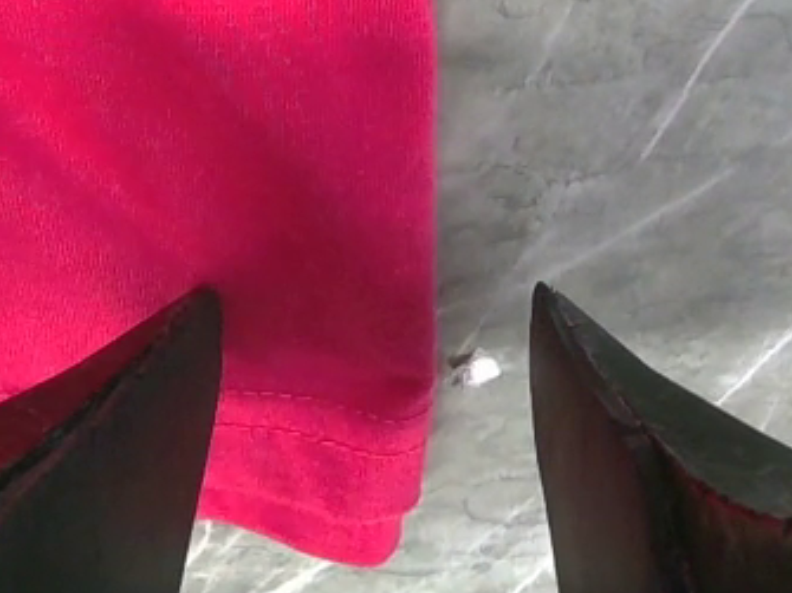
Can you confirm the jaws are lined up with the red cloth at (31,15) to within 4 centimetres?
no
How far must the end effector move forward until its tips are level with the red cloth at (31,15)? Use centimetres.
approximately 1.5 centimetres
